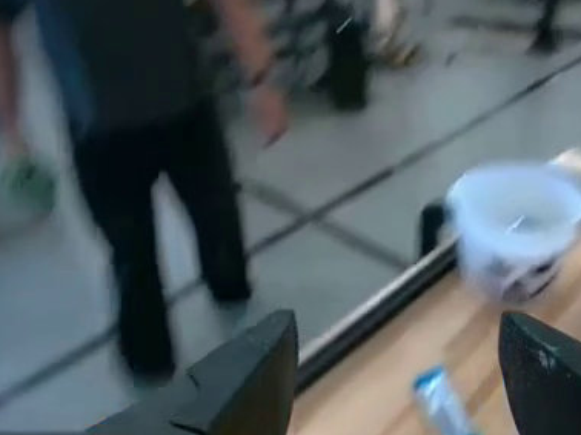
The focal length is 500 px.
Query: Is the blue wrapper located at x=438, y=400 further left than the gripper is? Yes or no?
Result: no
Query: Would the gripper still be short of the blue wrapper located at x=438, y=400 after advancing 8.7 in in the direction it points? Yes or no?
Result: yes
